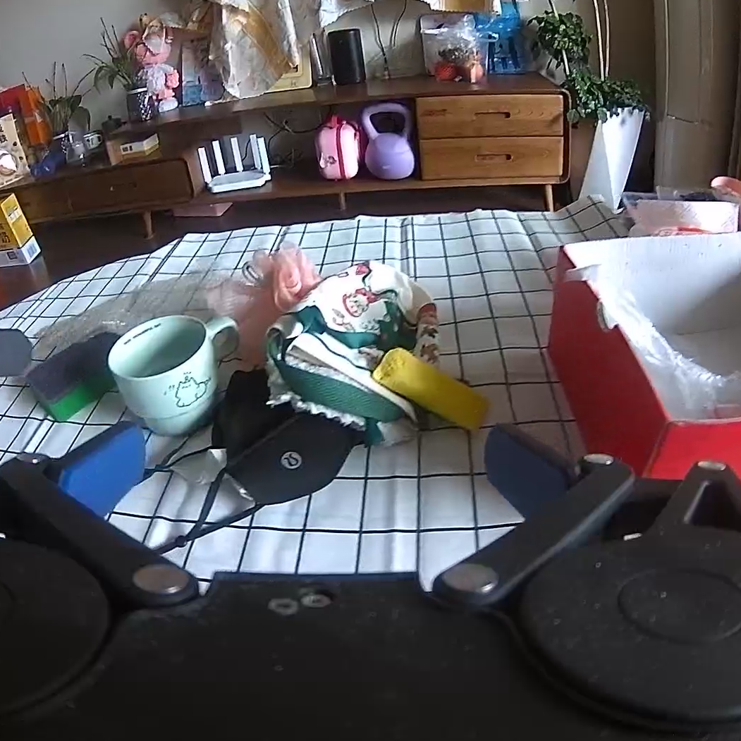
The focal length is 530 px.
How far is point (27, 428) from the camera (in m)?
0.460
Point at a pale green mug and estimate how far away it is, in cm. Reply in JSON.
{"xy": [178, 398], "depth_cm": 39.8}
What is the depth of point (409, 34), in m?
1.818
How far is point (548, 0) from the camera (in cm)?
150.0
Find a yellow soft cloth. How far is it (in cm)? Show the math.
Position in the image: (400, 373)
Opposite edges: (381, 361), (483, 419)
Apparent size = √((483 - 381)² + (419 - 361)²) = 117 px
Real size ≈ 9.2 cm
Distance = focal length · real size / apparent size = 530 · 9.2 / 117 = 41.7 cm
